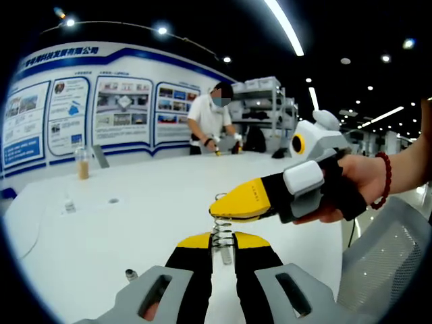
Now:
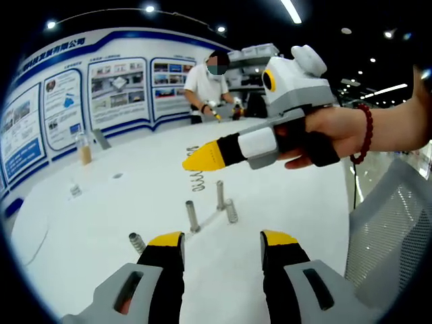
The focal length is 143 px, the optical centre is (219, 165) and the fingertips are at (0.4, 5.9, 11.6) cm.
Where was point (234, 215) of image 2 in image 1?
[229, 257]
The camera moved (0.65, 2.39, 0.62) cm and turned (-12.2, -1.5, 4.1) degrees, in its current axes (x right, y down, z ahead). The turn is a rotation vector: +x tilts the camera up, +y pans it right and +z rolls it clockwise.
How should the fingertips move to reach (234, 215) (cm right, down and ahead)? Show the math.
Same point in image 1: (229, 257)
Lens distortion: too large to triangulate
Estimated depth ≈ 23.7 cm
Right of the camera ≈ 2.6 cm
Down from the camera ≈ 8.6 cm
Offset = (right, down, depth) - fingertips = (2.6, 8.6, 23.7) - (0.4, 5.9, 11.6) = (2.2, 2.7, 12.1) cm
Between the fingers? no
